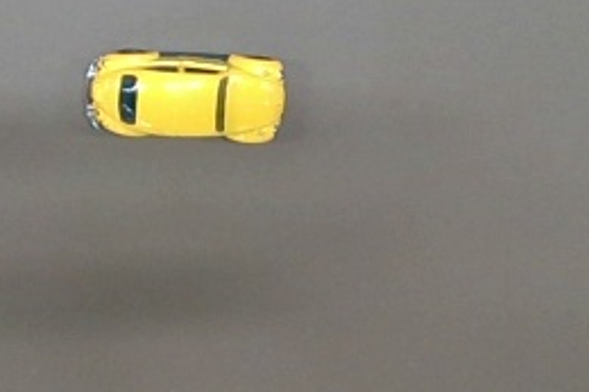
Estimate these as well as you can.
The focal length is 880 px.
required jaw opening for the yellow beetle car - 4.5 centimeters
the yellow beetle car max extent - 10.7 centimeters
